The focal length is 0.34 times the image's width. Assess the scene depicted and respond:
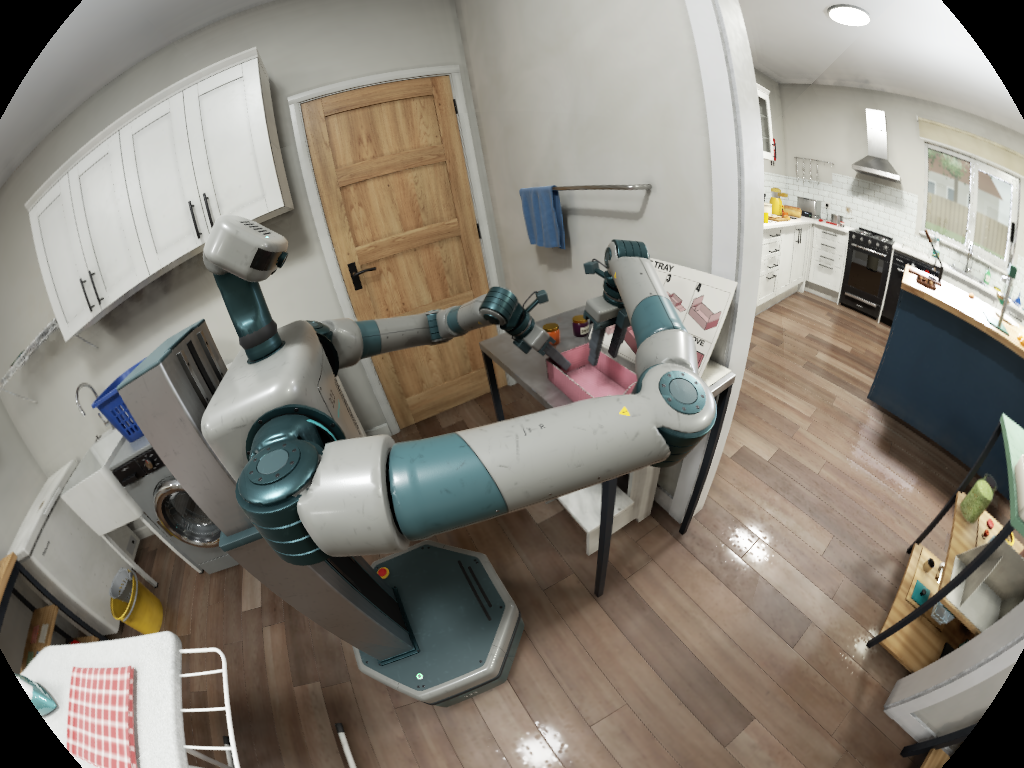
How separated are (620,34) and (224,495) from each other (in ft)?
4.594

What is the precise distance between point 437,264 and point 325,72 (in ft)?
4.158

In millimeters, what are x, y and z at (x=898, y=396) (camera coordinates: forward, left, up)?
(1273, -2584, -84)

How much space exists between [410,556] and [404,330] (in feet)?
2.554

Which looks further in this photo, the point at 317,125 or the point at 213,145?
the point at 317,125

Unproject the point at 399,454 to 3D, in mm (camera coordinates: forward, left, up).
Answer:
(298, 101, -64)

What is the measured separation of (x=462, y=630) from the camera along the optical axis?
33.01 inches

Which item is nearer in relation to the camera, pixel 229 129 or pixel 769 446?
pixel 229 129

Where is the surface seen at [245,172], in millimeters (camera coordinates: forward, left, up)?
(905, 1055, 838)

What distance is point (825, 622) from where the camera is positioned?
689 mm

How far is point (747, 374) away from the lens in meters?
2.028

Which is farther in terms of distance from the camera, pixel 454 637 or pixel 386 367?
pixel 386 367

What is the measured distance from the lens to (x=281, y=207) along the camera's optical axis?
3.462 feet

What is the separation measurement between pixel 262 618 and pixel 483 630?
1158 mm

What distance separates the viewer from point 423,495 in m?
0.280

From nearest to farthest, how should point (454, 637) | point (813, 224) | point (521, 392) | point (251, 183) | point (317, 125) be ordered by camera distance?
point (454, 637)
point (251, 183)
point (317, 125)
point (521, 392)
point (813, 224)

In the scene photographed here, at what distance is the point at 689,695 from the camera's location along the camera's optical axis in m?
0.691

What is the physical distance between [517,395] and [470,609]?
1.507m

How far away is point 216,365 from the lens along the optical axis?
42.7cm

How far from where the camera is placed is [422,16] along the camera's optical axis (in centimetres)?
105.0

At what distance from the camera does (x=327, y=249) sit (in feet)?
4.831

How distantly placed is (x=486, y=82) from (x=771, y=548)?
8.144 ft

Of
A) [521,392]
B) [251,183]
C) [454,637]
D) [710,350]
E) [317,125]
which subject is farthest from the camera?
[521,392]
